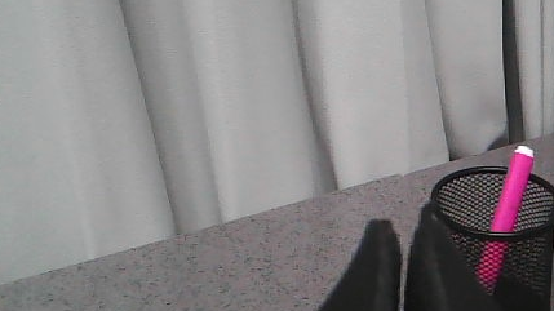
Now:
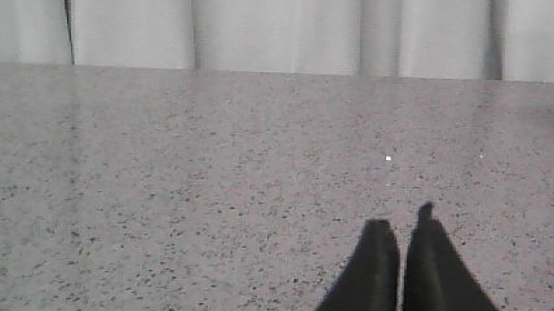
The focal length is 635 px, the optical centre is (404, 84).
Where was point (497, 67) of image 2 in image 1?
[330, 173]
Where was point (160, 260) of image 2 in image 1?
out of view
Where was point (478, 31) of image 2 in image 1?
[302, 147]
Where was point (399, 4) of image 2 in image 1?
[206, 144]
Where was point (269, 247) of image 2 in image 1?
out of view
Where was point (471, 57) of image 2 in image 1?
[300, 174]
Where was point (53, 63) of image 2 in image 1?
out of view
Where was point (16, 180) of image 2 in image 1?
out of view
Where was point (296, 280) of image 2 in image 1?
out of view
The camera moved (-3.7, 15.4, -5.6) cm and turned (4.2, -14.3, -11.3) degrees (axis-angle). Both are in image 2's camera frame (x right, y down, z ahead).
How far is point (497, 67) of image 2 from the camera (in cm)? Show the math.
In image 1: (330, 173)
Lens distortion: small
Without the rotation = (330, 173) rotated by (-4.2, 14.3, 11.3) degrees = (467, 220)
Shift in y = 220 - 67 = 153 px
Pixels from centre = 220 - 84 = 136 px
Depth = (focal length × move down - pixels from centre × move ahead) / shift = (635 × 15.4 - 136 × (-5.6)) / 153 = (9779 - (-761.6)) / 153 = 10540.6 / 153 = 68.9 cm
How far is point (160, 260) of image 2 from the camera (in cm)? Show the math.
In image 1: out of view, so can't triangulate
Estimated depth ≈ 31.8 cm
